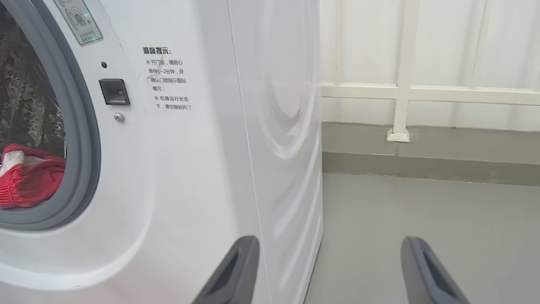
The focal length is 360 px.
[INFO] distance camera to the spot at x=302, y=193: 22.7 inches.
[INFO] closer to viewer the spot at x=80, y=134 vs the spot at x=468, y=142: The spot at x=80, y=134.
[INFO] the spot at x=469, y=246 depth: 28.8 inches.
